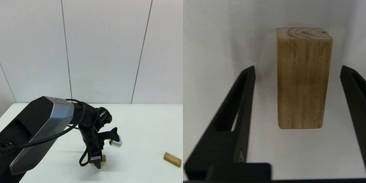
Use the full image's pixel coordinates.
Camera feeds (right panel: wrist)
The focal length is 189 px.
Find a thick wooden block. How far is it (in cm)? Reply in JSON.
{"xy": [304, 78], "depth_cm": 10.9}
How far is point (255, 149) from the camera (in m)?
0.16
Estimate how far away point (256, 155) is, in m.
0.17
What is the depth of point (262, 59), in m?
0.12
